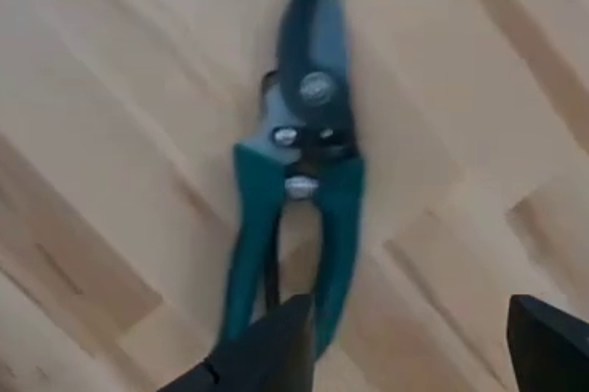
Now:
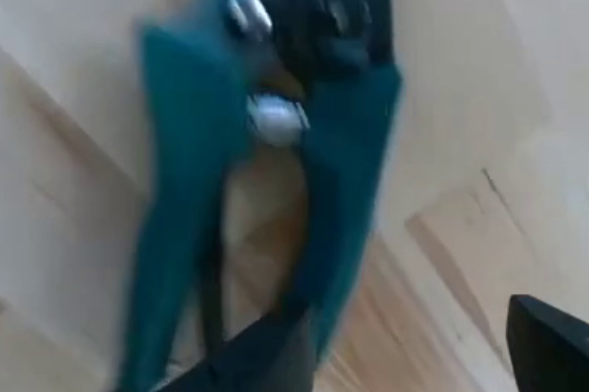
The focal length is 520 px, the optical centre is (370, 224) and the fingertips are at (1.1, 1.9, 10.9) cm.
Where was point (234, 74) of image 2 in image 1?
[279, 164]
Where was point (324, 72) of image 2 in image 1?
[323, 162]
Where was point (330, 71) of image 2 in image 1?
[326, 161]
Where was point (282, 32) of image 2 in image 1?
[301, 143]
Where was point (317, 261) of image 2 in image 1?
[330, 267]
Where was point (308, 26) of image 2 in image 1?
[313, 139]
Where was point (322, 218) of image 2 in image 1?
[330, 241]
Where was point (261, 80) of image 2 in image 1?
[294, 167]
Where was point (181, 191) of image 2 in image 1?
[252, 229]
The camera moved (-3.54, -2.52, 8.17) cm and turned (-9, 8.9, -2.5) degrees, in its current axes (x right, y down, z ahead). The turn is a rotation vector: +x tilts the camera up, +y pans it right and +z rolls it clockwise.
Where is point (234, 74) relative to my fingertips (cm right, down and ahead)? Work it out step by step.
In image 1: (279, 164)
Lens distortion: small
Without the rotation = (279, 164) rotated by (9, -8.9, 2.5) degrees = (193, 68)
Disparity in x = 193 - 234 = -41 px
Pixels from centre = 193 - 370 = -177 px
Depth = (focal length * move right - pixels from centre * move ahead) / disparity = (520 * (-3.54) - (-177) * 8.17) / (-41) = (-1840.8 - (-1446.09)) / (-41) = -394.71 / (-41) = 9.6 cm
Right of the camera = (x - centre x) * depth / focal length = (234 - 370) * 9.6 / 520 = -2.5 cm
Down from the camera = (y - centre y) * depth / focal length = (74 - 224) * 9.6 / 520 = -2.8 cm
From the fingertips = (right, down, depth) - fingertips = (-2.5, -2.8, 9.6) - (1.1, 1.9, 10.9) = (-3.6, -4.7, -1.3) cm
Between the fingers? no
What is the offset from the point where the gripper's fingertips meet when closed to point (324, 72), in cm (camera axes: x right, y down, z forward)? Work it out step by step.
In image 1: (323, 162)
Lens distortion: small
Without the rotation = (323, 162) rotated by (9, -8.9, 2.5) degrees = (241, 70)
Disparity in x = 241 - 324 = -83 px
Pixels from centre = 241 - 370 = -129 px
Depth = (focal length * move right - pixels from centre * move ahead) / disparity = (520 * (-3.54) - (-129) * 8.17) / (-83) = (-1840.8 - (-1053.93)) / (-83) = -786.87 / (-83) = 9.5 cm
Right of the camera = (x - centre x) * depth / focal length = (324 - 370) * 9.5 / 520 = -0.8 cm
Down from the camera = (y - centre y) * depth / focal length = (72 - 224) * 9.5 / 520 = -2.8 cm
From the fingertips = (right, down, depth) - fingertips = (-0.8, -2.8, 9.5) - (1.1, 1.9, 10.9) = (-1.9, -4.7, -1.4) cm
Between the fingers? no
